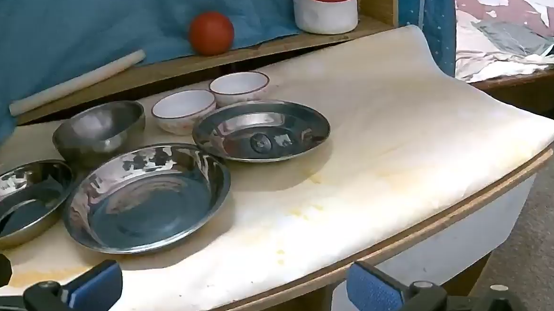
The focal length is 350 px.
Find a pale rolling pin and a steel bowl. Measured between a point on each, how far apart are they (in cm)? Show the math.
Pale rolling pin: pixel (18, 107), depth ≈ 43.2 cm
Steel bowl: pixel (155, 194), depth ≈ 31.7 cm
Offset across the image ≈ 26.6 cm
Depth offset = 43.2 - 31.7 = 11.5 cm
Total distance = √(offset across the image² + depth offset²) = √(26.6² + 11.5²) = 29.0 cm
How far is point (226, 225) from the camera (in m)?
0.269
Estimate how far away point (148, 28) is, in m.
0.513
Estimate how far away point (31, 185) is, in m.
0.364
